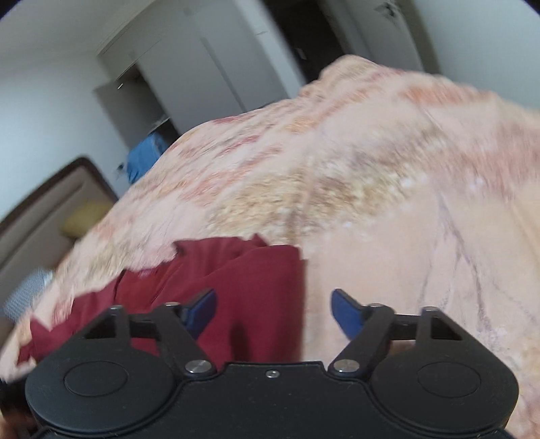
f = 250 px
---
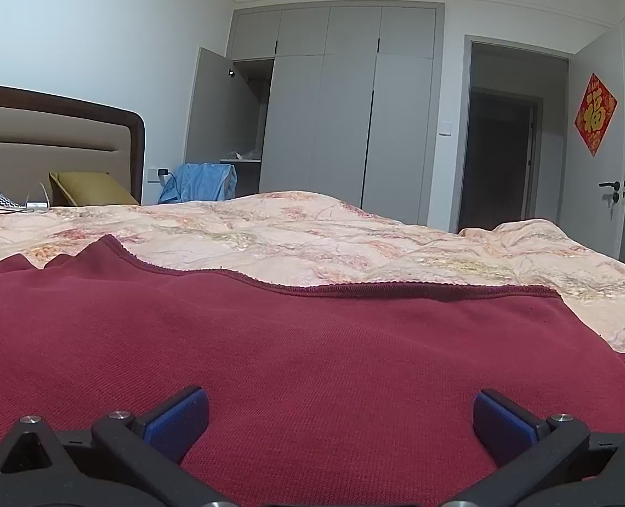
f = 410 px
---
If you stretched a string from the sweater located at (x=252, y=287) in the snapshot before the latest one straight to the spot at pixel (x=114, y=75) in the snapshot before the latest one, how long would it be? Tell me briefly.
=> Best guess: 348.0 cm.
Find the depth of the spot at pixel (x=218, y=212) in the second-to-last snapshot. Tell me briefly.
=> 37.8 cm.
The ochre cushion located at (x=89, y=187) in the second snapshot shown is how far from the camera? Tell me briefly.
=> I'd say 167.0 cm.
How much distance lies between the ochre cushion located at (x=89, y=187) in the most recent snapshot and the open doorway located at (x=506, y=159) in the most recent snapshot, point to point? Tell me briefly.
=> About 402.9 cm apart.
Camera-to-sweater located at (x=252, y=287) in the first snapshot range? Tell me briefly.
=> That's 18.8 cm.
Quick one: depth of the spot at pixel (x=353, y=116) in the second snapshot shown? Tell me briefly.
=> I'd estimate 295.0 cm.
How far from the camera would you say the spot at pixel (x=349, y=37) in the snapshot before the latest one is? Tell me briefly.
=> Its depth is about 273.8 cm.
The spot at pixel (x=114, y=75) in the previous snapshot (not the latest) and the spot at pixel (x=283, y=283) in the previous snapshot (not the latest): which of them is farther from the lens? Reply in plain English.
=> the spot at pixel (x=114, y=75) in the previous snapshot (not the latest)
